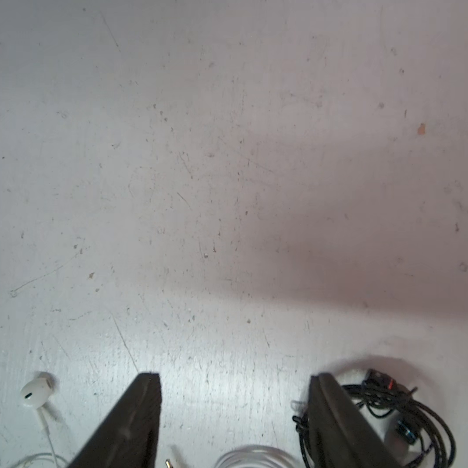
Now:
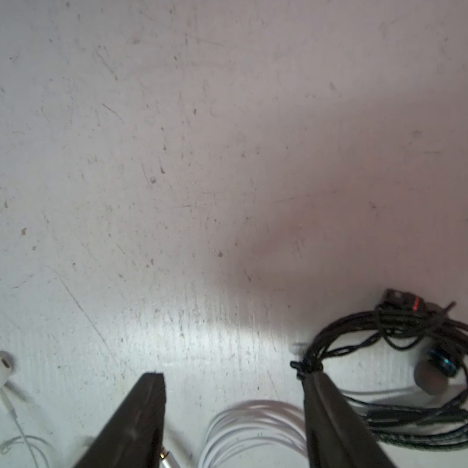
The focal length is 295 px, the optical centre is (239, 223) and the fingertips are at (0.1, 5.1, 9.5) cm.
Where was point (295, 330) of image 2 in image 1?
[298, 390]
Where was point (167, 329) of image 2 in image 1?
[195, 375]
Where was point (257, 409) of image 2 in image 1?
[258, 453]
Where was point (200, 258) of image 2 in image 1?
[232, 321]
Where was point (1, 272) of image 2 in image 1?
[62, 304]
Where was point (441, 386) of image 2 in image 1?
[404, 450]
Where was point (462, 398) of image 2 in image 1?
[418, 462]
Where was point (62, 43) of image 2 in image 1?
[155, 144]
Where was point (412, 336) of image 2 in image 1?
[386, 408]
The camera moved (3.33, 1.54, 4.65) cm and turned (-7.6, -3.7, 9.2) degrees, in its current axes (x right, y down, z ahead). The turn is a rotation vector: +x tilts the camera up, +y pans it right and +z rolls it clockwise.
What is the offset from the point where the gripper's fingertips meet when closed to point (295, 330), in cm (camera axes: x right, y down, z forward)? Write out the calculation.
Same point in image 1: (298, 390)
Lens distortion: small
Without the rotation = (298, 390) rotated by (7.6, 3.7, -9.2) degrees = (336, 332)
Shift in x = 336 − 295 = 41 px
Pixels from centre = 336 − 239 = 97 px
Depth = (focal length × move right − pixels from centre × move ahead) / shift = (295 × 3.33 − 97 × 4.65) / 41 = (982.35 − 451.05) / 41 = 531.3 / 41 = 13.0 cm
Right of the camera ≈ 2.5 cm
Down from the camera ≈ 4.4 cm
From the fingertips = (right, down, depth) − fingertips = (2.5, 4.4, 13.0) − (0.1, 5.1, 9.5) = (2.4, -0.7, 3.5) cm
Between the fingers? no
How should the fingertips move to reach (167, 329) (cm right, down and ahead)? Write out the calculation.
Same point in image 1: (195, 375)
Lens distortion: small
Without the rotation = (195, 375) rotated by (7.6, 3.7, -9.2) degrees = (236, 331)
Shift in x = 236 − 167 = 69 px
Pixels from centre = 236 − 239 = -3 px
Depth = (focal length × move right − pixels from centre × move ahead) / shift = (295 × 3.33 − (-3) × 4.65) / 69 = (982.35 − (-13.95)) / 69 = 996.3 / 69 = 14.4 cm
Right of the camera ≈ -3.5 cm
Down from the camera ≈ 4.8 cm
From the fingertips = (right, down, depth) − fingertips = (-3.5, 4.8, 14.4) − (0.1, 5.1, 9.5) = (-3.6, -0.3, 4.9) cm
Between the fingers? no
